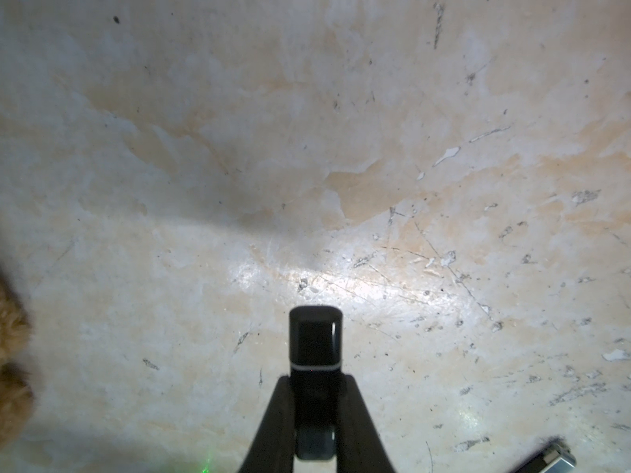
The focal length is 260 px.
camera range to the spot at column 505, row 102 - 12.8 centimetres.
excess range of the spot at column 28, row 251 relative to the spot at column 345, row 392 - 8.4 centimetres.
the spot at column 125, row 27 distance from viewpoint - 12.4 centimetres.
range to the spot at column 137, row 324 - 17.1 centimetres.
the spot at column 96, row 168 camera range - 14.3 centimetres.
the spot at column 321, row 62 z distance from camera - 12.6 centimetres.
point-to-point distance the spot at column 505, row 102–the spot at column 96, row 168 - 21.1 centimetres.
